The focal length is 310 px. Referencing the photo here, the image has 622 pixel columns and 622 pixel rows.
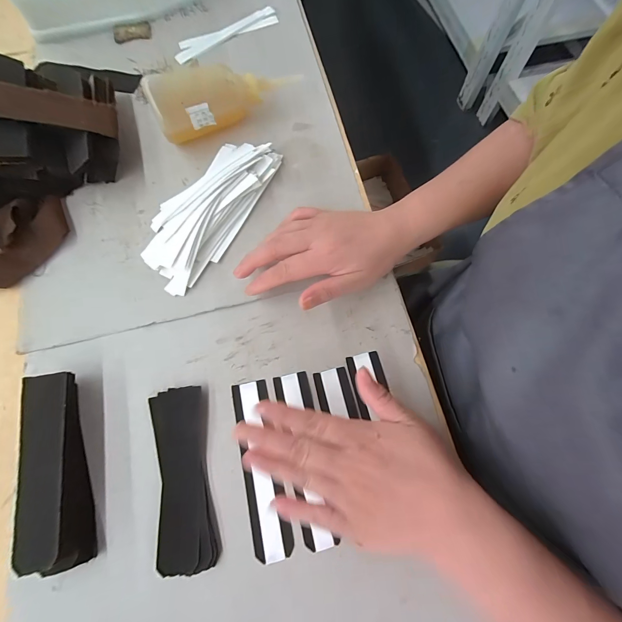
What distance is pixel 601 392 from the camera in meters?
0.16

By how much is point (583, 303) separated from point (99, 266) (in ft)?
1.36

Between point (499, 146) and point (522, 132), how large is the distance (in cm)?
2.4

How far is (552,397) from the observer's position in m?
0.18

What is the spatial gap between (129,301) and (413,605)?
36.1 cm

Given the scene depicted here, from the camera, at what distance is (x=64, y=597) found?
25.4 cm

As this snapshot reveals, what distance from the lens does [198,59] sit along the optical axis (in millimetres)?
422

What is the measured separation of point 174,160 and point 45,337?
9.16 inches

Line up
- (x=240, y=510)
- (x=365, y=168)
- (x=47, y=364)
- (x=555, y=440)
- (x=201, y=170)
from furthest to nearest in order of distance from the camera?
(x=365, y=168)
(x=201, y=170)
(x=47, y=364)
(x=240, y=510)
(x=555, y=440)

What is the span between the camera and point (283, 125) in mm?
373

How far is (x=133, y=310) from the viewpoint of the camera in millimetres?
321

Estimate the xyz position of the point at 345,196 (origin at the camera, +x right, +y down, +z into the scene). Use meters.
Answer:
(0.040, -0.129, 0.346)

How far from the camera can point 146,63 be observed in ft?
1.38

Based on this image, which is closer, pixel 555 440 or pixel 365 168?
pixel 555 440

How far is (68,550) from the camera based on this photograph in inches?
9.95

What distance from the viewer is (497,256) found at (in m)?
0.21

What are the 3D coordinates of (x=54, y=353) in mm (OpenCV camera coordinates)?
(-244, 40, 311)

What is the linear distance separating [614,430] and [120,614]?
35.7cm

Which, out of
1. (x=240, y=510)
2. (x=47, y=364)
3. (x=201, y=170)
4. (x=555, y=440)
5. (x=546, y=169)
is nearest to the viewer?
(x=555, y=440)

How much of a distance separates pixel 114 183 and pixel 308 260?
0.855 feet

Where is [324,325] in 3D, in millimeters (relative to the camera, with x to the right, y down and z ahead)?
(14, 14, 306)

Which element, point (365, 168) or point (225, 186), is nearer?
point (225, 186)
